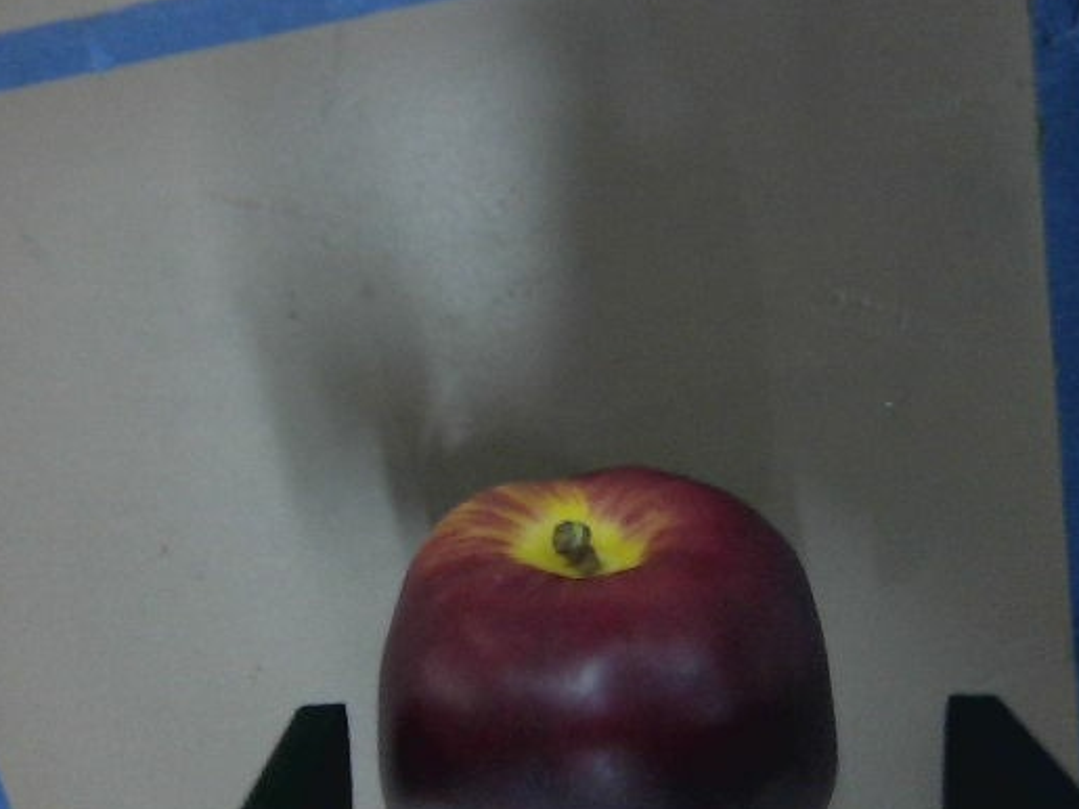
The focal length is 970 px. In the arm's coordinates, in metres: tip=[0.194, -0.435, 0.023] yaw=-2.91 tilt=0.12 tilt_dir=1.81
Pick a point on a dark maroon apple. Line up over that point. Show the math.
Dark maroon apple: pixel (608, 703)
Where the gripper would land: (640, 721)
Error right in the picture ≈ -0.006 m
Error up in the picture ≈ 0.018 m
Picture right, in the arm's axes = (cos(yaw), sin(yaw)) = (cos(-2.91), sin(-2.91)) = (-0.973, -0.230)
Picture up, in the arm's axes = (-sin(yaw), cos(yaw)) = (0.230, -0.973)
Move = error right · picture right + error up · picture up = -0.006 · (-0.973, -0.230) + 0.018 · (0.230, -0.973) = (0.010, -0.016) m
Target = tip + move = (0.194, -0.435) + (0.010, -0.016) = (0.204, -0.451) m
Length of the move = √(0.010² + (-0.016)²) = 0.019 m
Lined up to begin with (within 0.02 m)? 0.019 < 0.02, so yes
